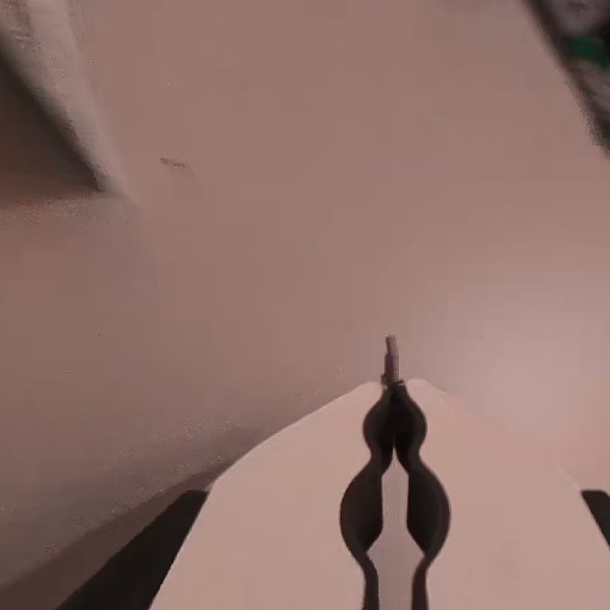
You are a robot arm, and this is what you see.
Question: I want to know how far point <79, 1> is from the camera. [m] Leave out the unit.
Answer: 0.222

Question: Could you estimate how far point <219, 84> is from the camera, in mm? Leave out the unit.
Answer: 220

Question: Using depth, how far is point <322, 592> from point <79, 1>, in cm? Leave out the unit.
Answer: 20.2

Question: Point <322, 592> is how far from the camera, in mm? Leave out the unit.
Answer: 74

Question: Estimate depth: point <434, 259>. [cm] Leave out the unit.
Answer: 21.1

